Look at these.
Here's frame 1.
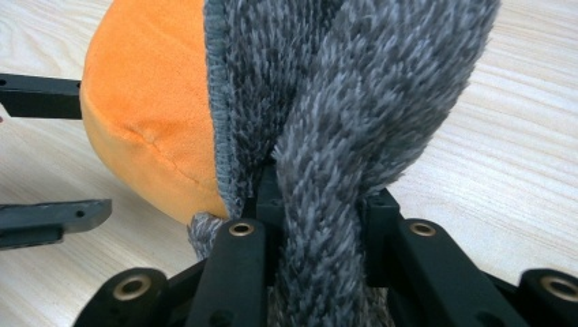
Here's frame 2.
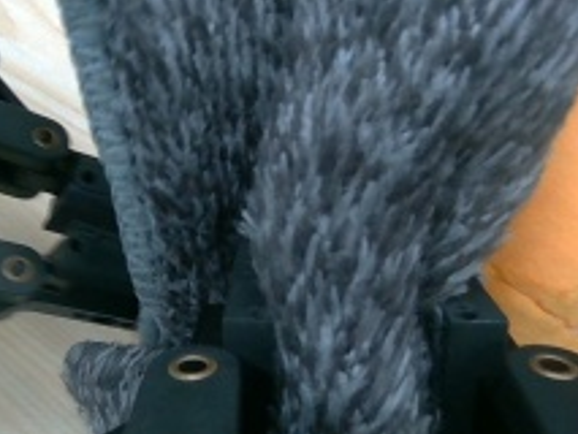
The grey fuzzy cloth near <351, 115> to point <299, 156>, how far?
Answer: 0.8 centimetres
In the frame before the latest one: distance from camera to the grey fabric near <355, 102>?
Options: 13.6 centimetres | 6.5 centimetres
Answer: 6.5 centimetres
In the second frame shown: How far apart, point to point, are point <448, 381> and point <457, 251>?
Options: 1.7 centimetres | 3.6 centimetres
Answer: 1.7 centimetres
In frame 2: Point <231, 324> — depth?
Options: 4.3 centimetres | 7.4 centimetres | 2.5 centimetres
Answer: 7.4 centimetres
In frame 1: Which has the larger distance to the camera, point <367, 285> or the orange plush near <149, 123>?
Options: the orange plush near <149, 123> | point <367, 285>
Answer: the orange plush near <149, 123>
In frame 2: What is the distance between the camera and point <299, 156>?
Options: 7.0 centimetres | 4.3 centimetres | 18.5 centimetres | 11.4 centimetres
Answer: 7.0 centimetres
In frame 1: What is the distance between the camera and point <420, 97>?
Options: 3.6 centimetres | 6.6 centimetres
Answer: 6.6 centimetres
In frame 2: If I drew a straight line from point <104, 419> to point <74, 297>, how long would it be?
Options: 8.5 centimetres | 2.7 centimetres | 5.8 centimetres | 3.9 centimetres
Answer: 3.9 centimetres
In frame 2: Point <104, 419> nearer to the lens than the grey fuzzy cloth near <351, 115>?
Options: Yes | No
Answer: No
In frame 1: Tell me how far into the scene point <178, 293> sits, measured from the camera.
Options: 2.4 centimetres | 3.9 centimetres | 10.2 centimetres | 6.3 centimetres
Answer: 6.3 centimetres
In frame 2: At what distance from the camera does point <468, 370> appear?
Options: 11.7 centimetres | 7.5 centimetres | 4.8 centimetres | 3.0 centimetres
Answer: 7.5 centimetres
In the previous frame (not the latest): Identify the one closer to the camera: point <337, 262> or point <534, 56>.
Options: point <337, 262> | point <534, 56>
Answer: point <337, 262>
